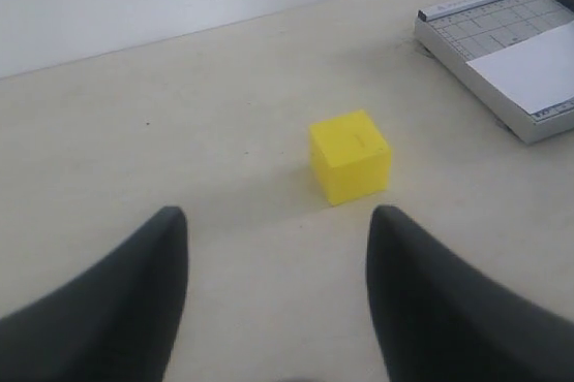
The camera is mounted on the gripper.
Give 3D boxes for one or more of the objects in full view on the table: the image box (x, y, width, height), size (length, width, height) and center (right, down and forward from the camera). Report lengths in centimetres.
- yellow cube: [309, 110, 82, 95]; [6.6, 6.3, 6.0]; [5.9, -2.9, 50.1] cm

